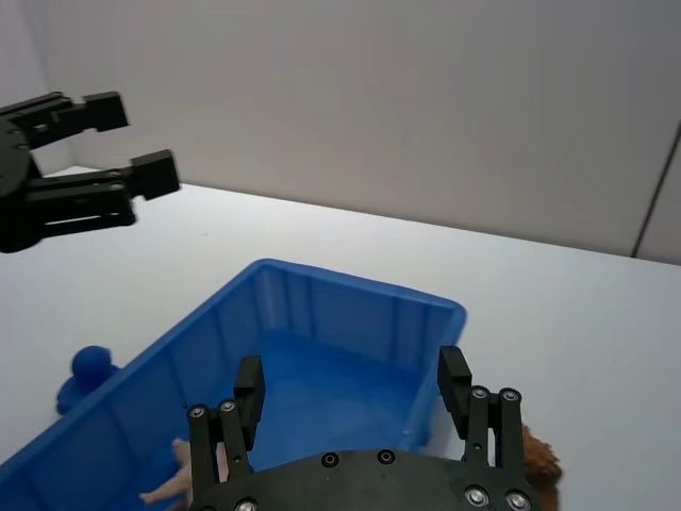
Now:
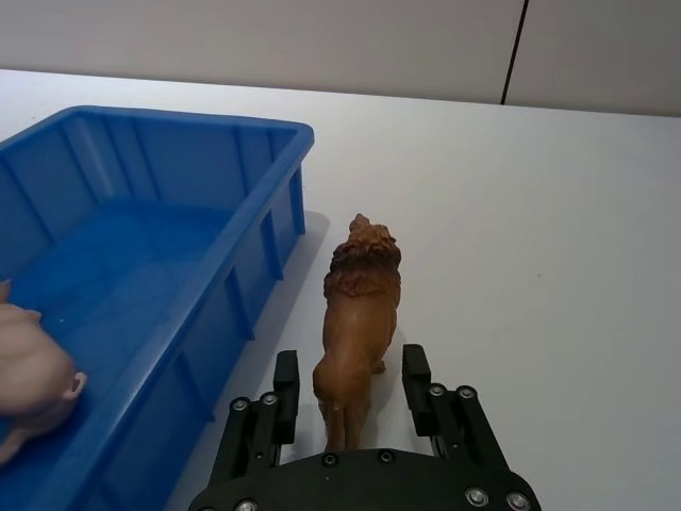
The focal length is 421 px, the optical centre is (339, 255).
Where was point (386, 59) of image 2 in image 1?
[516, 205]
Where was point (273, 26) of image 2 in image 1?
[412, 169]
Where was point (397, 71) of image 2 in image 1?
[525, 216]
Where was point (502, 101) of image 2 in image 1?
[634, 253]
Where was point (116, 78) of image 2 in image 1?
[269, 197]
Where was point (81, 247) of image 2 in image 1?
hidden
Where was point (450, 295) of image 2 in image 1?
[595, 492]
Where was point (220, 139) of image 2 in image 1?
[380, 304]
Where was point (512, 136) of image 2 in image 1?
[649, 300]
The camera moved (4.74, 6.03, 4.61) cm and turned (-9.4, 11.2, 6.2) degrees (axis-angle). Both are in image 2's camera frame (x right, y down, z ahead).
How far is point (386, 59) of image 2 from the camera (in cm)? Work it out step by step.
Match in image 1: (516, 205)
Lens distortion: small
Without the rotation = (516, 205) rotated by (9.4, -11.2, -6.2) degrees = (420, 124)
Parallax in y = 124 - 59 = 65 px
Pixels from centre = 124 - 255 = -131 px
Depth = (focal length × move down - pixels from centre × move ahead) / parallax = (421 × 6.03 - (-131) × 4.61) / 65 = (2538.63 - (-603.91)) / 65 = 3142.54 / 65 = 48.3 cm
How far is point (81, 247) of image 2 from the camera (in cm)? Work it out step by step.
Match in image 1: hidden, so can't triangulate
Estimated depth ≈ 27.7 cm
